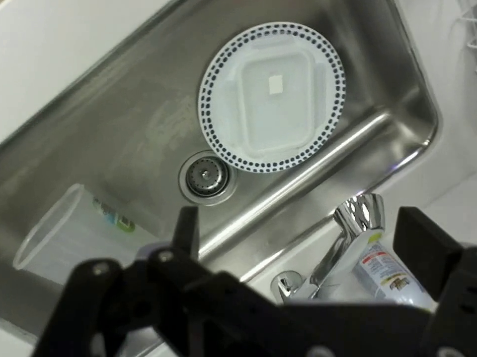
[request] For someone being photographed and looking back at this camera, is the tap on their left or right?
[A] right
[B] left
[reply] B
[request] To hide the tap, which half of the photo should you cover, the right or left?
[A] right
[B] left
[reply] A
